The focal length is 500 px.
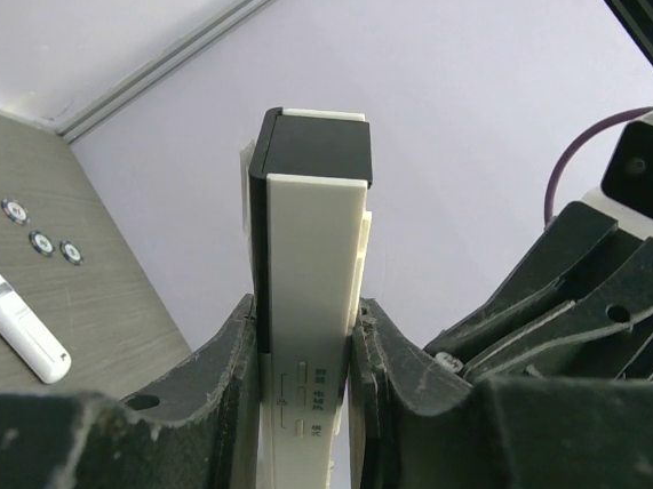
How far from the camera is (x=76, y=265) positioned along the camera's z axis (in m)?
0.687

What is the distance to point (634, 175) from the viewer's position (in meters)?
0.231

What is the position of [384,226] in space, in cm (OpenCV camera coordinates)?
(10.1, -3.1, 86.5)

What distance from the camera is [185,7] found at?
823 millimetres

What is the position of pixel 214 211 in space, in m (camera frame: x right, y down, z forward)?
(-0.204, -0.059, 0.896)

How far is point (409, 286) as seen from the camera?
85.8cm

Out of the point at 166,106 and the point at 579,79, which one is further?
the point at 166,106

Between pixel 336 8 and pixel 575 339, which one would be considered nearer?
pixel 575 339

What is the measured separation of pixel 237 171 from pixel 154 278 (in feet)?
0.799

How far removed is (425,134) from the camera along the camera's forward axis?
86.4 centimetres

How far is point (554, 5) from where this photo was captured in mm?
852

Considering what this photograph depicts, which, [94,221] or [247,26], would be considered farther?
[247,26]

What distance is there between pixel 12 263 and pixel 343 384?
0.578 m

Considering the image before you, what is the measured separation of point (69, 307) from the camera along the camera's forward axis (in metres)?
0.619

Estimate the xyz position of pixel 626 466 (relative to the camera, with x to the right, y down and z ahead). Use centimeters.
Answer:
(1.9, 1.4, 3.2)

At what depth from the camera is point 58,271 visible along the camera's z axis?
0.644 m

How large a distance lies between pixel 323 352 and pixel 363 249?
2.9 centimetres

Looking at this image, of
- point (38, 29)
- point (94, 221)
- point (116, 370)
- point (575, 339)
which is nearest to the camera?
point (575, 339)

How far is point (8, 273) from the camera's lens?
552 mm

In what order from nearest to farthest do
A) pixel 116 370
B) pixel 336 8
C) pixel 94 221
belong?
pixel 116 370
pixel 94 221
pixel 336 8

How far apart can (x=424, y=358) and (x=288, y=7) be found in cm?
92.5

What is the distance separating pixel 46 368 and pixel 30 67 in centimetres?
48.9

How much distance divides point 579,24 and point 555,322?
0.854m
